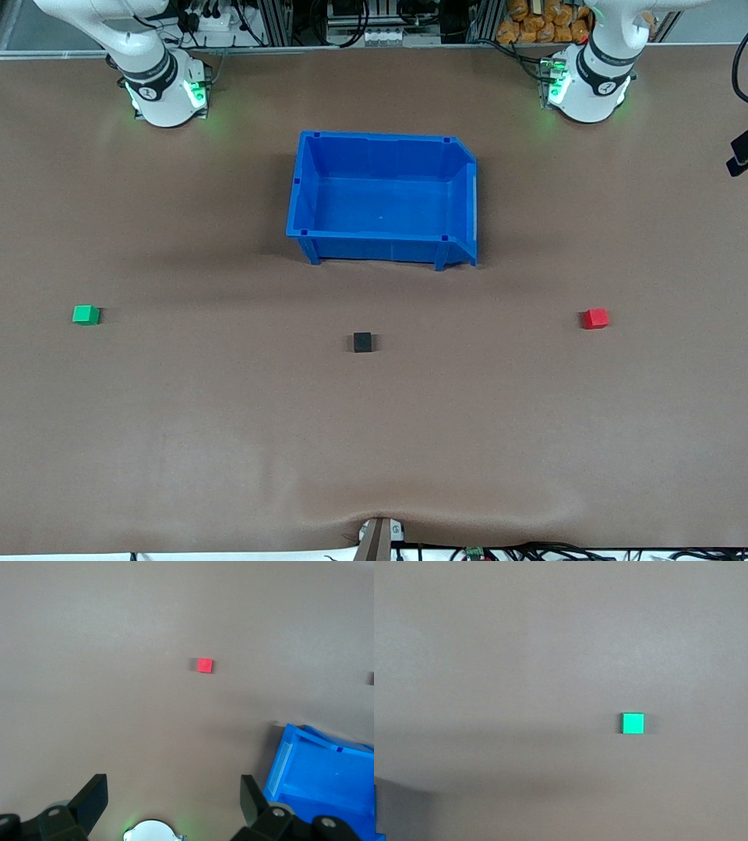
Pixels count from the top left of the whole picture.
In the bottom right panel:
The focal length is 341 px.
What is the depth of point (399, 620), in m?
0.59
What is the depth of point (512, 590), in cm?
57.8
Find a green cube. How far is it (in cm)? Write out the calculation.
Location: (634, 723)
Opposite edges: (622, 723), (644, 723)
Span in pixels = 644 − 622 = 22 px
Actual span ≈ 4.0 cm
Depth = focal length × actual span ÷ span in pixels = 341 × 4.0 ÷ 22 = 62.0 cm
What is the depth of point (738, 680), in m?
0.61
